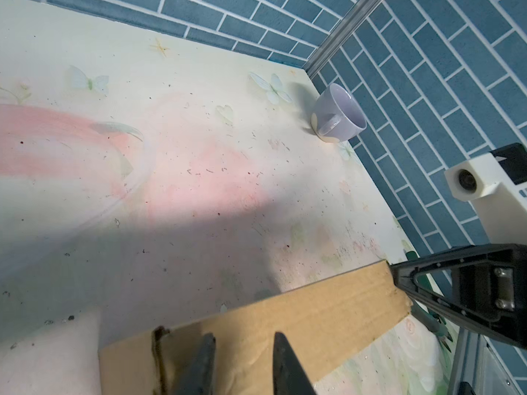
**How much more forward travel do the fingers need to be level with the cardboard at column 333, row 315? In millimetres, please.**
45 millimetres or so.

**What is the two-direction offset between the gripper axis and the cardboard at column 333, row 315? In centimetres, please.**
Go 5.8 centimetres to the right and 4.0 centimetres down.

